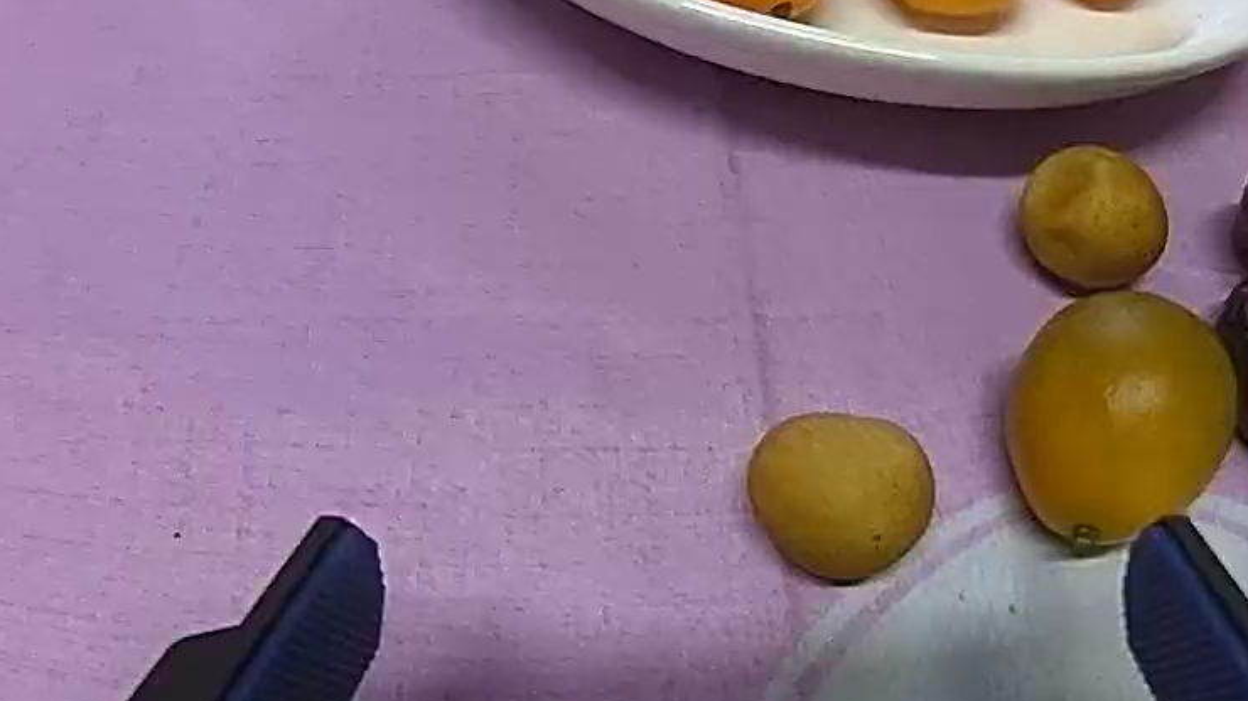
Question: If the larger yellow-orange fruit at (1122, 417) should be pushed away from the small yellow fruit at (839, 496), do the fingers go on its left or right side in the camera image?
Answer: Left.

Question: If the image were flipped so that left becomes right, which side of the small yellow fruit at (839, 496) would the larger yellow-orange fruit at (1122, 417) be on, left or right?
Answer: Left.

